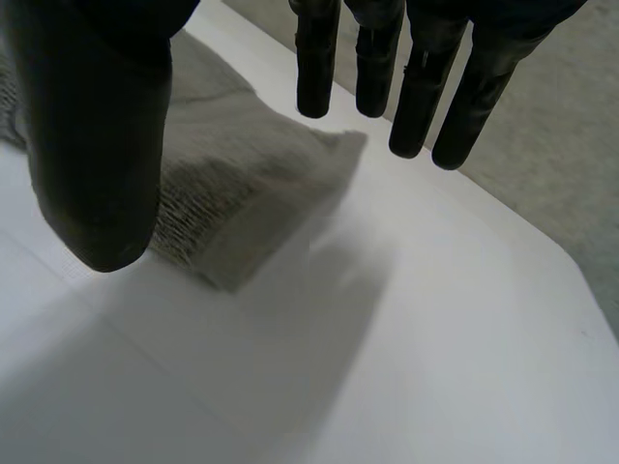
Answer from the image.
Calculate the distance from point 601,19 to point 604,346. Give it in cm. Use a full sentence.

The distance separating point 601,19 and point 604,346 is roughly 38.5 cm.

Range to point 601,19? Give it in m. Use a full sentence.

Point 601,19 sits 0.455 m from the camera.

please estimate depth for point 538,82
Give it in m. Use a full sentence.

In camera coordinates, point 538,82 has a depth of 0.500 m.

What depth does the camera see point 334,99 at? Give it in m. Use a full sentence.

From the lens, point 334,99 is about 0.500 m away.

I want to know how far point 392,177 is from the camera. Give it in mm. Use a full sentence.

Point 392,177 sits 363 mm from the camera.

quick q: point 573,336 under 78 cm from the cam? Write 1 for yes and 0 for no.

1

